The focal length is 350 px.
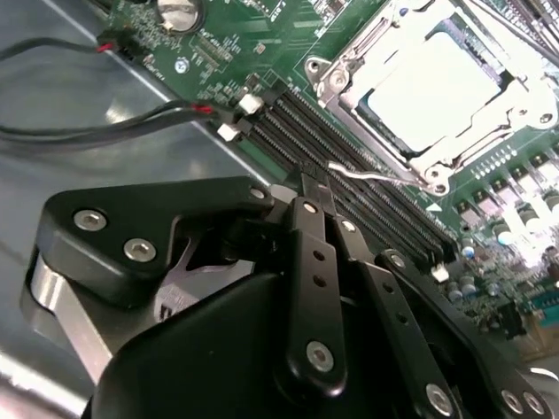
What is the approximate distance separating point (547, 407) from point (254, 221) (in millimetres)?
87

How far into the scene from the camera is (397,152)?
177mm

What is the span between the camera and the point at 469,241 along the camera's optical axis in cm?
20.1

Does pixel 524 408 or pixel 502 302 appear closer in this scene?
pixel 524 408

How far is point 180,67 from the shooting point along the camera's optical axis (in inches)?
7.16

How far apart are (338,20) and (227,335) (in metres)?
0.144

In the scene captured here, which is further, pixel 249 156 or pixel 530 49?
pixel 249 156

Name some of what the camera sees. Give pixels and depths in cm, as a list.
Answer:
- green circuit board [260,31]: 16.4 cm
- cpu cover [349,59]: 15.7 cm

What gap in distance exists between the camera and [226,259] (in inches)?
4.40

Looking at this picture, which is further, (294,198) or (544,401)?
(294,198)

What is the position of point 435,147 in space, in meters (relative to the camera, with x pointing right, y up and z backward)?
(0.076, 0.030, -0.170)

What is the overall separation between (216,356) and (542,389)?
0.672 ft

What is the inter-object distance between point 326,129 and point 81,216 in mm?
135

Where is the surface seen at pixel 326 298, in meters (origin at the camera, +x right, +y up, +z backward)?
(0.011, -0.020, -0.080)

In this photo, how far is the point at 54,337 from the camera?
77 mm

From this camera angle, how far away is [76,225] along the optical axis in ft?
0.230

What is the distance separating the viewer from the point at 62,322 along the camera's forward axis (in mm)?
72

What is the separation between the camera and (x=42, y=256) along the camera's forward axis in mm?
71
